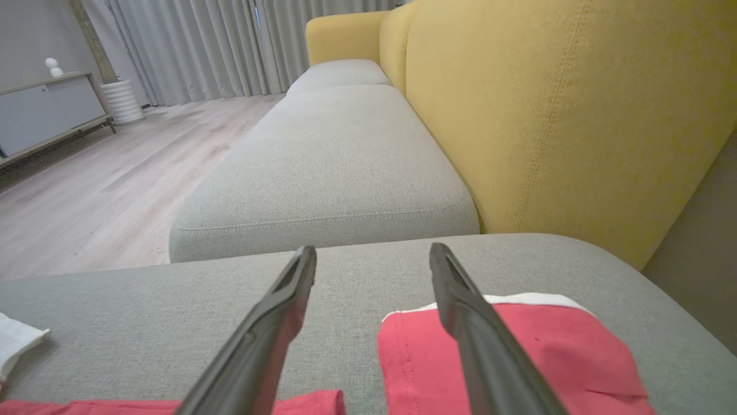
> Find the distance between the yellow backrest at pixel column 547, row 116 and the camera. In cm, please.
About 36.0 centimetres
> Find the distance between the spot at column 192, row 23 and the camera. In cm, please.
About 277.6 centimetres
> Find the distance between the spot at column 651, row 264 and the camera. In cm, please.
About 51.5 centimetres
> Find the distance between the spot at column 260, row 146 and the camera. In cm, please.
About 66.9 centimetres
